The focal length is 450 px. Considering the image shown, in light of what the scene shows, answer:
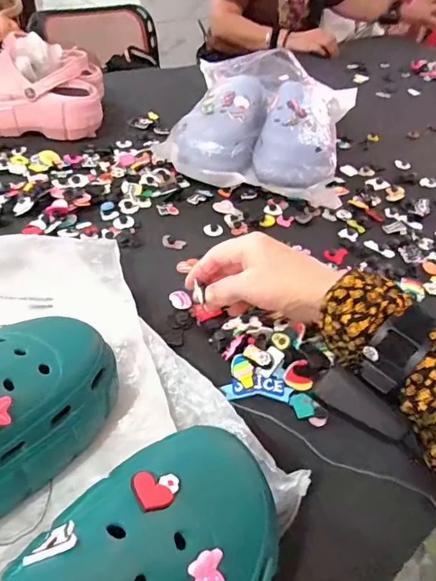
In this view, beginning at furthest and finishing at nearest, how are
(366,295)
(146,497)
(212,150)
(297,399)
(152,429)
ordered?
(212,150) > (297,399) > (152,429) > (366,295) > (146,497)

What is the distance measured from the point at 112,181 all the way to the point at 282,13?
48.64 inches

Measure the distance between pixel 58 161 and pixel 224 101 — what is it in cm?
26.7

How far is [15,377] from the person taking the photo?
0.30 m

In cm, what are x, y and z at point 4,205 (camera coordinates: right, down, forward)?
(-27.6, -11.1, 58.5)

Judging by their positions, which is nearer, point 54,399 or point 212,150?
point 54,399

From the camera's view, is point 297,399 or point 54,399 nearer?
point 54,399

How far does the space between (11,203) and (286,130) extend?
393 mm

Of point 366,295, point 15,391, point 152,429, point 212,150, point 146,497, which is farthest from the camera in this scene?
point 212,150

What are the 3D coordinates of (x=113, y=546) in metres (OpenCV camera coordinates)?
(-0.046, 0.112, 0.198)

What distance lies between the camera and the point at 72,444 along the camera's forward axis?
330 millimetres

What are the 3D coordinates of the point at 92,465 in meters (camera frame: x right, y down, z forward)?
(-0.096, 0.134, 0.347)

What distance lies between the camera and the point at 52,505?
31.9 cm

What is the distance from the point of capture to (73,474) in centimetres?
34.1

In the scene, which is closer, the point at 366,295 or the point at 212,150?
the point at 366,295

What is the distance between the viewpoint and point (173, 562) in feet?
0.69

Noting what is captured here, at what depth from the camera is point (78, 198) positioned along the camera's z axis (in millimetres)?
599

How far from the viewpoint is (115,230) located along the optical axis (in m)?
0.58

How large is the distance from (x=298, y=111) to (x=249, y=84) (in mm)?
91

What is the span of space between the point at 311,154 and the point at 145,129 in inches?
12.42

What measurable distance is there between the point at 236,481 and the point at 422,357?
0.16 m

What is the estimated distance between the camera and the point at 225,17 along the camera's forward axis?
1.44 m

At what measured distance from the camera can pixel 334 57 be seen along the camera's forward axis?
139.4cm
